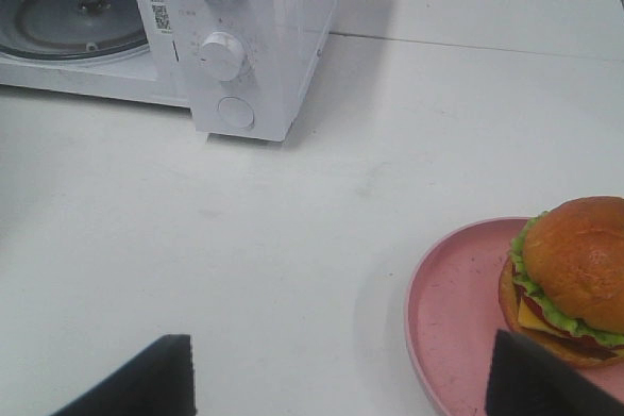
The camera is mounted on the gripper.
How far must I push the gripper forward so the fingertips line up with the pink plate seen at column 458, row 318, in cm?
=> Depth-wise, along the approach, the pink plate seen at column 458, row 318 lies in front of the fingers by 25.7 cm.
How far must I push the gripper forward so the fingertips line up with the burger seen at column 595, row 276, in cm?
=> Depth-wise, along the approach, the burger seen at column 595, row 276 lies in front of the fingers by 19.1 cm.
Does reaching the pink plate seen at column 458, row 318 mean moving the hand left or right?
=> Compared with the jaws, the pink plate seen at column 458, row 318 is off to the right.
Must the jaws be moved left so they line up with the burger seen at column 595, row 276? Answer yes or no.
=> No
